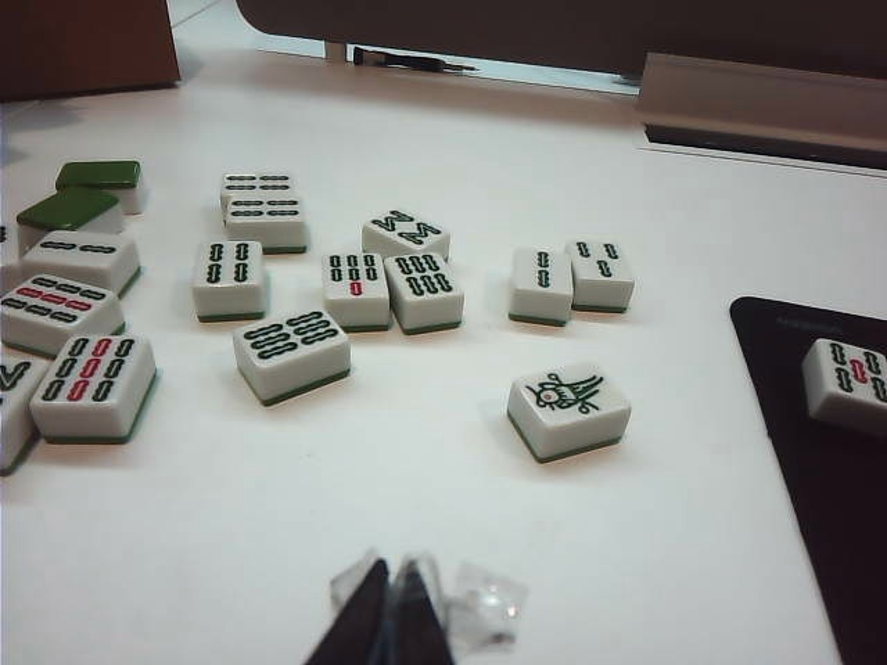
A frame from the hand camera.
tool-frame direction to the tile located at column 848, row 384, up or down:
Down
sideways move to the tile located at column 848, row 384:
Right 185 mm
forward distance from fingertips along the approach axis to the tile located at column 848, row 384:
176 mm
